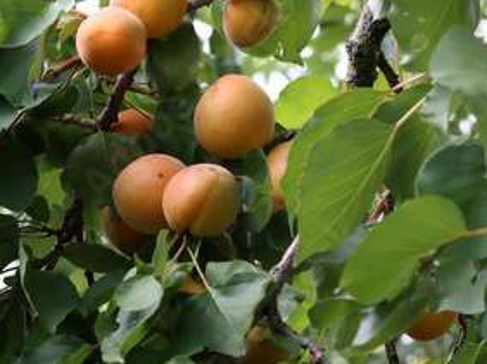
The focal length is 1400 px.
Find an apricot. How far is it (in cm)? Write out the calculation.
Location: (234, 116)
Edges: (211, 152), (256, 83)
Span in the image = √((256 − 211)² + (152 − 83)²) = 82 px
Physical span ≈ 4.8 cm
Depth = focal length × physical span ÷ span in the image = 1400 × 4.8 ÷ 82 = 82.0 cm
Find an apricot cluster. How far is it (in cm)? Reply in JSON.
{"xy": [133, 19], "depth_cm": 77.4}
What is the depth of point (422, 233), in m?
0.603
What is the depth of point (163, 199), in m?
0.772
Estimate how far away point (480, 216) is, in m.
0.617
